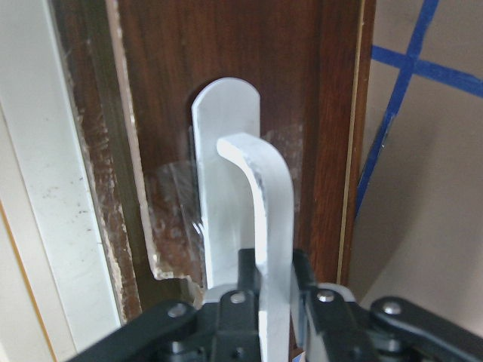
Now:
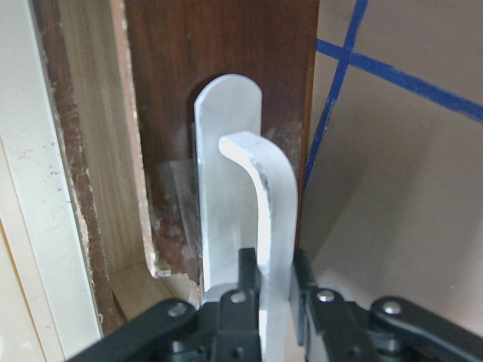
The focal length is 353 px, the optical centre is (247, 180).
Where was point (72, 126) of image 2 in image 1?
[102, 158]
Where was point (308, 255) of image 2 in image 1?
[359, 286]
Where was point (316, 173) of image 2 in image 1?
[370, 196]
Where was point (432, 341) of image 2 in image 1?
on the gripper
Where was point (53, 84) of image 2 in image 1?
[81, 111]
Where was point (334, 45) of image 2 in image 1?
[395, 52]
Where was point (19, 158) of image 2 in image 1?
[44, 197]
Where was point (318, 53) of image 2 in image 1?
[373, 61]
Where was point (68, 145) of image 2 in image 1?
[98, 181]
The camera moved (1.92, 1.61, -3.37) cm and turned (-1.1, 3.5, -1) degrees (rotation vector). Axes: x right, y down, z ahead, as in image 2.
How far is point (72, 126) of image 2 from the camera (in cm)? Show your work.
Match in image 1: (102, 158)
Lens distortion: small
With the camera's turn undone = (102, 158) rotated by (1.1, -3.5, 1) degrees = (76, 148)
Shift in y = 148 − 126 = 22 px
Pixels from centre = 148 − 180 = -32 px
Depth = (focal length × move down − pixels from centre × move ahead) / shift = (353 × 1.61 − (-32) × (-3.37)) / 22 = (568.33 − 107.84) / 22 = 460.49 / 22 = 20.9 cm
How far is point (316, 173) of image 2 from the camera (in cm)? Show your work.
Match in image 1: (370, 196)
Lens distortion: small
With the camera's turn undone = (370, 196) rotated by (1.1, -3.5, 1) degrees = (346, 191)
Shift in x = 346 − 316 = 30 px
Pixels from centre = 346 − 247 = 99 px
Depth = (focal length × move right − pixels from centre × move ahead) / shift = (353 × 1.92 − 99 × (-3.37)) / 30 = (677.76 − (-333.63)) / 30 = 1011.39 / 30 = 33.7 cm
